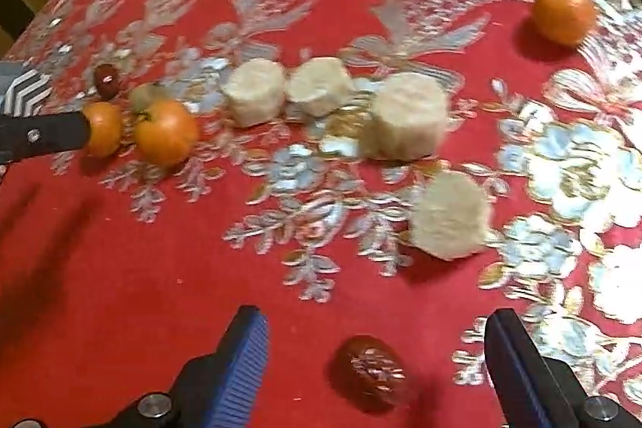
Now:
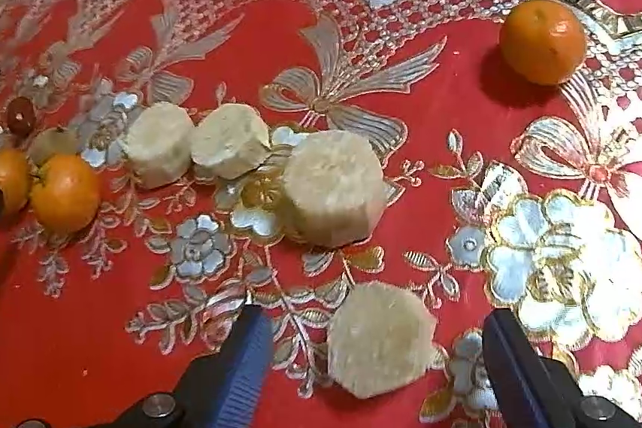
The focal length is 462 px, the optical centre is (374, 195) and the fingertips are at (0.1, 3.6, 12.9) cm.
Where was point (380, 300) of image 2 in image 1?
[455, 184]
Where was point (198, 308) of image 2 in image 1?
[293, 214]
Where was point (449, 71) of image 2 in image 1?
[492, 37]
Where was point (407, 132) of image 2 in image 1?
[462, 80]
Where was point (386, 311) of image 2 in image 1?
[460, 193]
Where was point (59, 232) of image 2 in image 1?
[159, 165]
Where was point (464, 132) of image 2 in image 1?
[506, 79]
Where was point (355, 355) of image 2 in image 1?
[436, 227]
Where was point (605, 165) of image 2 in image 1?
[615, 103]
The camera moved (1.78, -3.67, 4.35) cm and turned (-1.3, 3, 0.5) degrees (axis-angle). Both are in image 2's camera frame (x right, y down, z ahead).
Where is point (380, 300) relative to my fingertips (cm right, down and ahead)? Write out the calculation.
Match in image 1: (455, 184)
Lens distortion: small
With the camera's turn undone = (455, 184) rotated by (1.3, -3, -0.5) degrees = (430, 173)
Parallax in y = 173 - 300 = -127 px
Pixels from centre = 173 - 195 = -22 px
Depth = (focal length * move down - pixels from centre * move ahead) / parallax = (462 * (-3.67) - (-22) * 4.35) / (-127) = (-1695.54 - (-95.7)) / (-127) = -1599.84 / (-127) = 12.6 cm
Right of the camera = (x - centre x) * depth / focal length = (380 - 374) * 12.6 / 462 = 0.2 cm
Down from the camera = (y - centre y) * depth / focal length = (300 - 195) * 12.6 / 462 = 2.9 cm
Offset = (right, down, depth) - fingertips = (0.2, 2.9, 12.6) - (0.1, 3.6, 12.9) = (0.1, -0.7, -0.3) cm
If I closed now, would that point be between the fingertips? yes
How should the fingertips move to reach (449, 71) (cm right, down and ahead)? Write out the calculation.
Match in image 1: (492, 37)
Lens distortion: too large to triangulate
Estimated depth ~ 17.7 cm
Right of the camera ~ 3.0 cm
Down from the camera ~ -4.9 cm
Offset = (right, down, depth) - fingertips = (3.0, -4.9, 17.7) - (0.1, 3.6, 12.9) = (2.9, -8.5, 4.8) cm
If I closed now, would that point be between the fingertips? no
